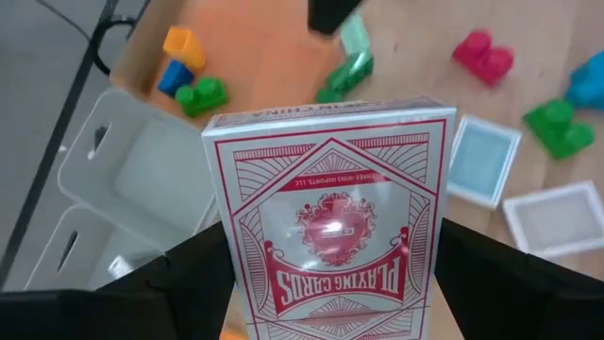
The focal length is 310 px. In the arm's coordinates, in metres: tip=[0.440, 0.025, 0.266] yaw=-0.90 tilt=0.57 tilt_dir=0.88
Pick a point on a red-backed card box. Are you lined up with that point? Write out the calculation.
Red-backed card box: pixel (332, 222)
Where the gripper would land: (332, 226)
Error right in the picture ~ 0.001 m
Error up in the picture ~ 0.000 m
Picture right, in the arm's axes = (cos(yaw), sin(yaw)) = (cos(-0.90), sin(-0.90)) = (0.622, -0.783)
Picture up, in the arm's axes = (-sin(yaw), cos(yaw)) = (0.783, 0.622)
Move = error right * picture right + error up * picture up = 0.001 * (0.622, -0.783) + 0.000 * (0.783, 0.622) = (0.001, -0.001) m
New position = tip + move = (0.440, 0.025) + (0.001, -0.001) = (0.441, 0.024) m
Distance to move = sqrt(0.001**2 + (-0.001)**2) = 0.001 m
Lined up (within 0.02 m)? 0.001 < 0.02, so yes
